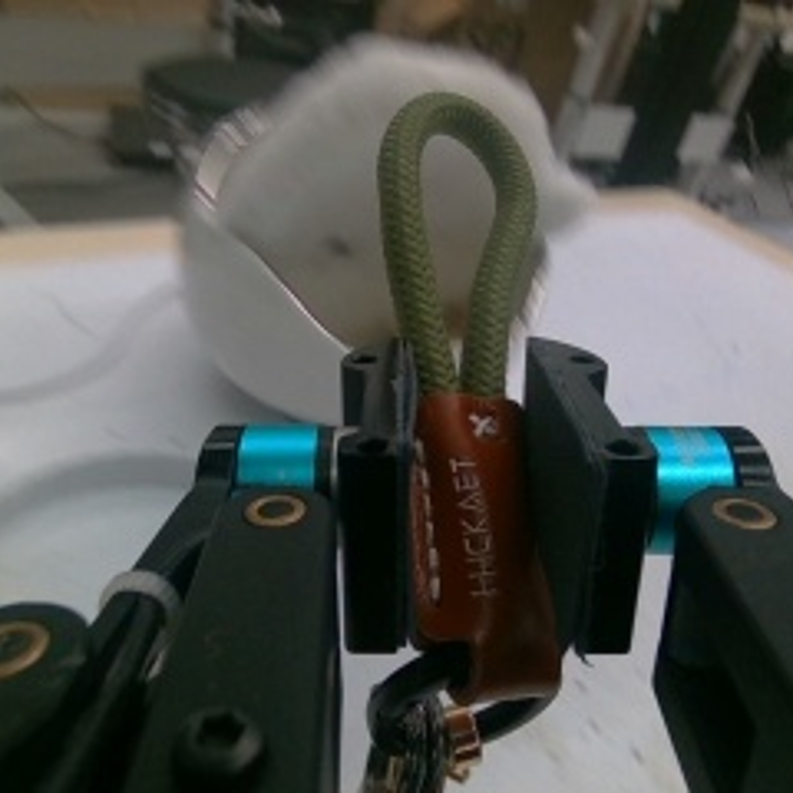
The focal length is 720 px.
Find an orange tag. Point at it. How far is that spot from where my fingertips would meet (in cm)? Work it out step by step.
Where the fingertips would meet: at (464, 444), depth ≈ 11.4 cm
Orange tag: at (484, 606), depth ≈ 9.0 cm
Forward = object depth - fingertip depth = 9.0 - 11.4 = -2.4 cm
Right of the fingertips ≈ 0.1 cm
Down from the fingertips ≈ 1.9 cm
Total distance = sqrt(forward^2 + right^2 + down^2) = sqrt((-2.4)^2 + 0.1^2 + 1.9^2) = 3.1 cm
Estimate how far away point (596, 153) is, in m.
2.335
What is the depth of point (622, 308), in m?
0.473
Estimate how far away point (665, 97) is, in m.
1.346
